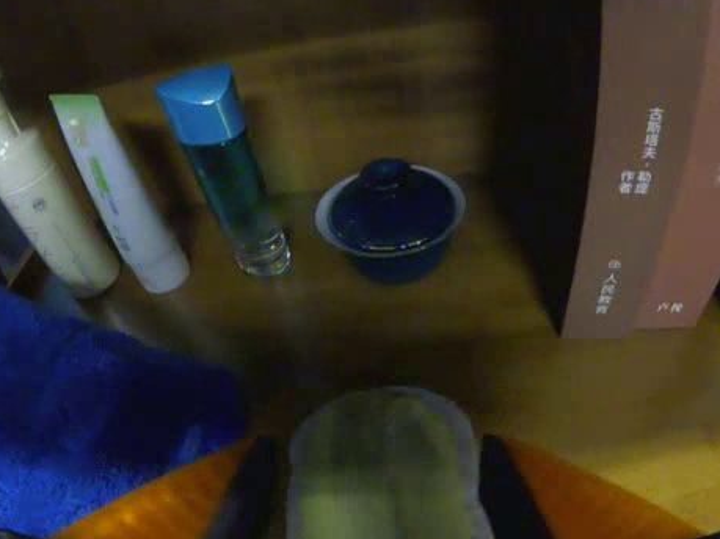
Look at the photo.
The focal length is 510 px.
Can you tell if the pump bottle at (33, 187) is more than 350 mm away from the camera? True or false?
False

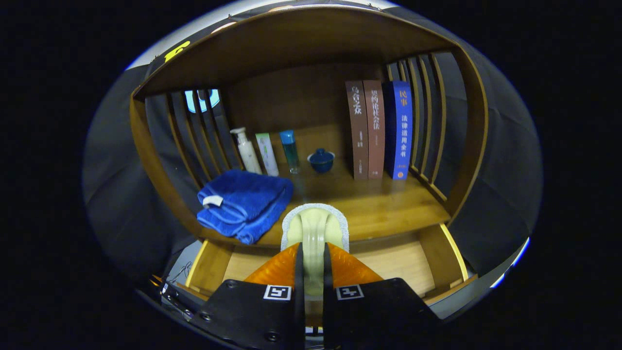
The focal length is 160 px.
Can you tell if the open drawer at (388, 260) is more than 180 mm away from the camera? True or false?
True

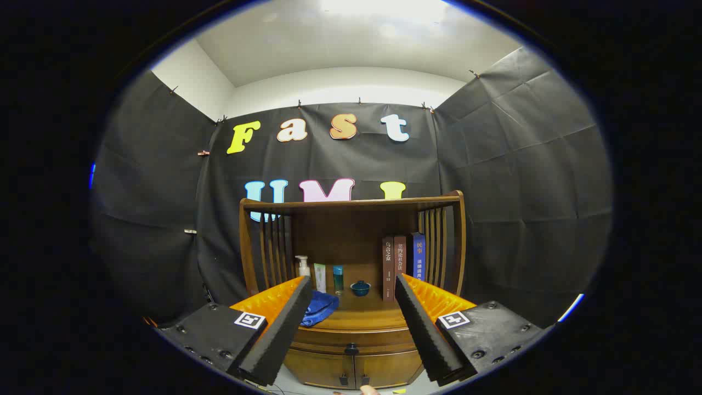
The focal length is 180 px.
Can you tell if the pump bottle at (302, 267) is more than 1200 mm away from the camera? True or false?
False

